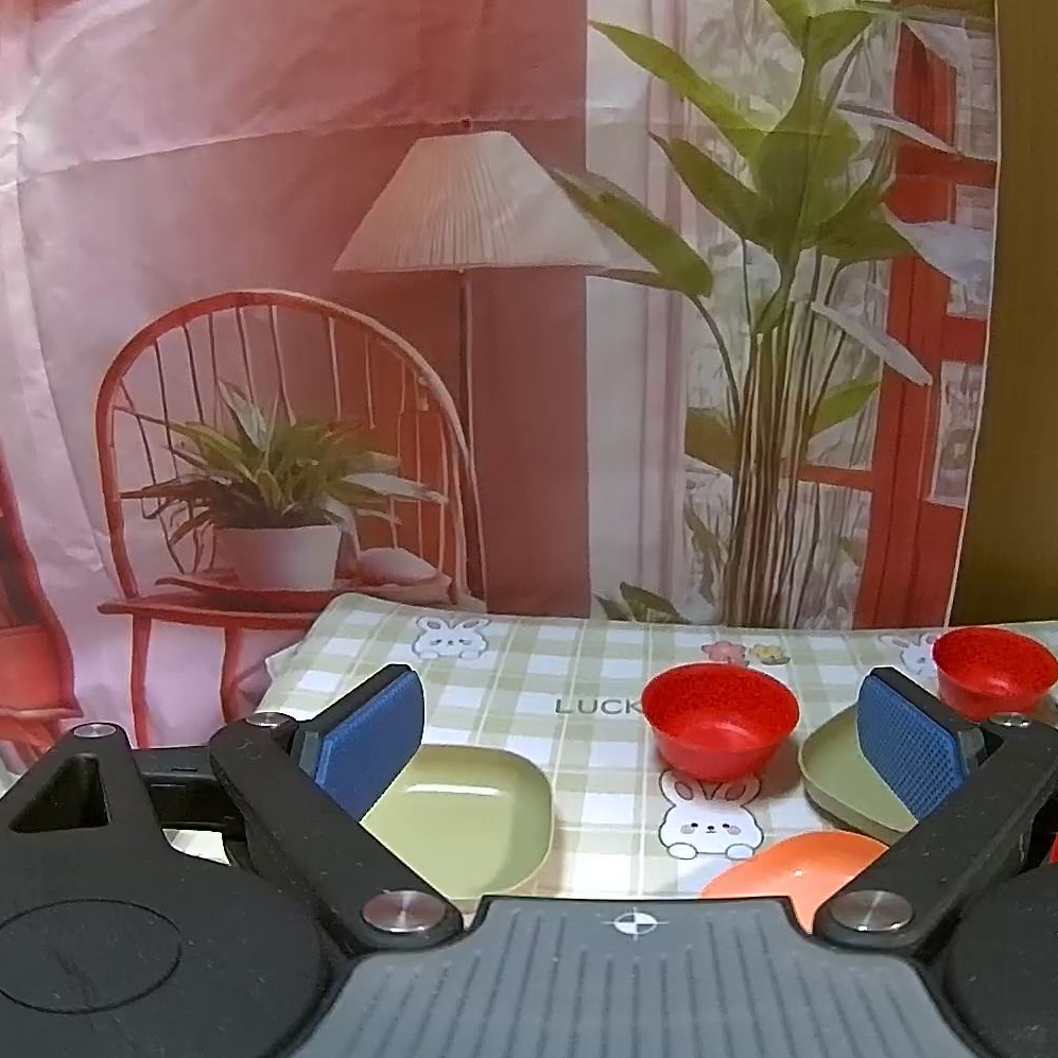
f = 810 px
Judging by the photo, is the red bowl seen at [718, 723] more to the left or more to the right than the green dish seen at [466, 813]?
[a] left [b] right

b

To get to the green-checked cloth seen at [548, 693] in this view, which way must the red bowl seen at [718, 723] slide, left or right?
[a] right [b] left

b

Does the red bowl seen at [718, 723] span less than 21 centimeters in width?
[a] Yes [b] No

a

